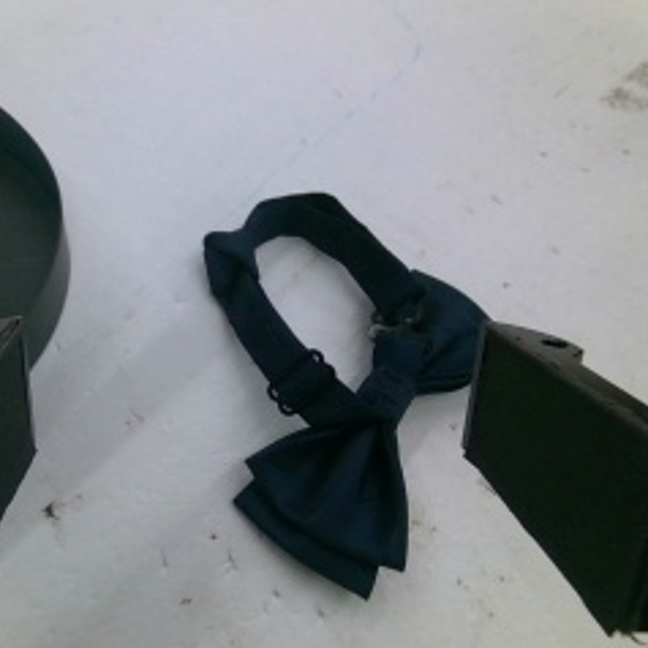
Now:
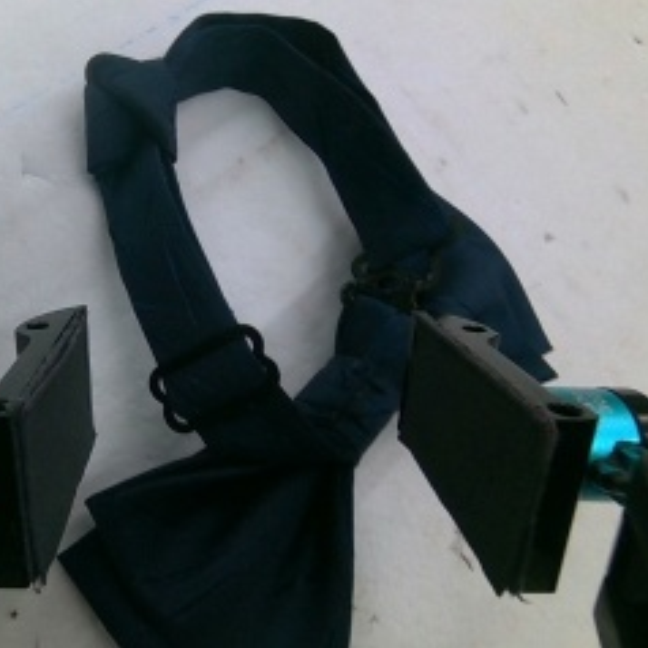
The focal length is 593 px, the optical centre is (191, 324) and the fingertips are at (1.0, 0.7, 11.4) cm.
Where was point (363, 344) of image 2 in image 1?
[385, 358]
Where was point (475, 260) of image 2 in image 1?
[449, 303]
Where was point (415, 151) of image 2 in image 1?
[399, 249]
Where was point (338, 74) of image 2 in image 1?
[339, 216]
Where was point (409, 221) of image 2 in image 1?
[396, 285]
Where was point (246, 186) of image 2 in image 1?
[302, 287]
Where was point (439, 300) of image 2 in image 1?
[431, 329]
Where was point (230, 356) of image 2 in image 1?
[307, 367]
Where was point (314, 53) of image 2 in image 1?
[324, 208]
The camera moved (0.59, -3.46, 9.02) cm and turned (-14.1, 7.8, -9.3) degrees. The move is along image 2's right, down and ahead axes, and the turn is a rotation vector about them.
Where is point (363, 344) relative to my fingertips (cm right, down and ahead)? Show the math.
Match in image 1: (385, 358)
Lens distortion: small
Corrected for the turn = (385, 358) rotated by (14.1, -7.8, 9.3) degrees = (304, 237)
Shift in y = 237 - 344 = -107 px
Pixels from centre = 237 - 324 = -87 px
Depth = (focal length × move down - pixels from centre × move ahead) / shift = (593 × (-3.46) - (-87) × 9.02) / (-107) = (-2051.78 - (-784.74)) / (-107) = -1267.04 / (-107) = 11.8 cm
Right of the camera = (x - centre x) × depth / focal length = (363 - 191) × 11.8 / 593 = 3.4 cm
Down from the camera = (y - centre y) × depth / focal length = (344 - 324) × 11.8 / 593 = 0.4 cm
Offset = (right, down, depth) - fingertips = (3.4, 0.4, 11.8) - (1.0, 0.7, 11.4) = (2.4, -0.3, 0.4) cm
Between the fingers? maybe
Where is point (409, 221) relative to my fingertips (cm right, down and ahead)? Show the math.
Match in image 1: (396, 285)
Lens distortion: small
Corrected for the turn = (396, 285) rotated by (14.1, -7.8, 9.3) degrees = (331, 166)
Shift in x = 331 - 409 = -78 px
Pixels from centre = 331 - 191 = 140 px
Depth = (focal length × move right - pixels from centre × move ahead) / shift = (593 × 0.59 - 140 × 9.02) / (-78) = (349.87 - 1262.8) / (-78) = -912.93 / (-78) = 11.7 cm
Right of the camera = (x - centre x) × depth / focal length = (409 - 191) × 11.7 / 593 = 4.3 cm
Down from the camera = (y - centre y) × depth / focal length = (221 - 324) × 11.7 / 593 = -2.0 cm
Offset = (right, down, depth) - fingertips = (4.3, -2.0, 11.7) - (1.0, 0.7, 11.4) = (3.3, -2.7, 0.3) cm
Between the fingers? no
